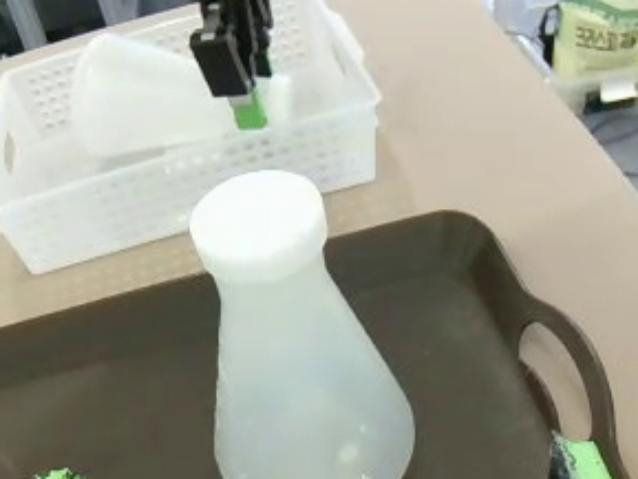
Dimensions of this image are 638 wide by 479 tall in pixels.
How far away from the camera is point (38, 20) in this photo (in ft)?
7.79

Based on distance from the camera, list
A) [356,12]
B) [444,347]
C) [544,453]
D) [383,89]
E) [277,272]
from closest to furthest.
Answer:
[277,272] → [544,453] → [444,347] → [383,89] → [356,12]

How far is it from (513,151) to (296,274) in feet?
1.12

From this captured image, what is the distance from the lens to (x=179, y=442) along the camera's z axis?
438 millimetres

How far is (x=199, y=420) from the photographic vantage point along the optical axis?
0.45 metres

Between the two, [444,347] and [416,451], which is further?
[444,347]

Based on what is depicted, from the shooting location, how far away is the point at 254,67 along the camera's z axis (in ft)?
1.87

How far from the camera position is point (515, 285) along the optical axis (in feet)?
1.49

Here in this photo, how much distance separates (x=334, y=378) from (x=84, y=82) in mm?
352

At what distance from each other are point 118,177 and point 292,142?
119 millimetres

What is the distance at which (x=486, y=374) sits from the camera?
44.0cm

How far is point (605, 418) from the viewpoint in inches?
14.84

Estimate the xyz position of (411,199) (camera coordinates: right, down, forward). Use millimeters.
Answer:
(66, -28, 566)

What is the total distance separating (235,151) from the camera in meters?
0.53

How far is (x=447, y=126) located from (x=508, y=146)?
2.15 inches

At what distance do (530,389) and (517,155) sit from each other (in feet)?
0.71

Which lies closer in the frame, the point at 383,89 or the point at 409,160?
the point at 409,160

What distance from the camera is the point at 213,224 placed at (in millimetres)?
297

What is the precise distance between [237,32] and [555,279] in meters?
0.27

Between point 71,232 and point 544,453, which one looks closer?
point 544,453

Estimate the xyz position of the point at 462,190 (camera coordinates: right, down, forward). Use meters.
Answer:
(0.102, -0.035, 0.566)

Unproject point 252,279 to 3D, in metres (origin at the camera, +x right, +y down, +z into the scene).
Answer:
(-0.024, 0.014, 0.290)

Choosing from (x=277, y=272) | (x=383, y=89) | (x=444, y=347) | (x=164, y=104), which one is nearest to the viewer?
(x=277, y=272)
